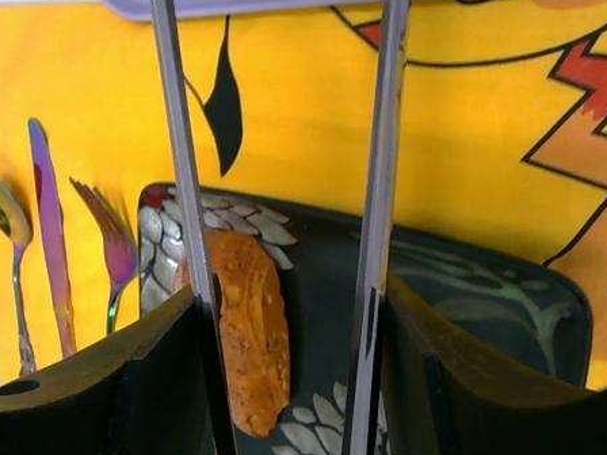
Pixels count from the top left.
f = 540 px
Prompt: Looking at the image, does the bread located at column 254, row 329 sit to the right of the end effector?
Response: nope

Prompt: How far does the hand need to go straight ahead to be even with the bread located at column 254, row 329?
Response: 25 mm

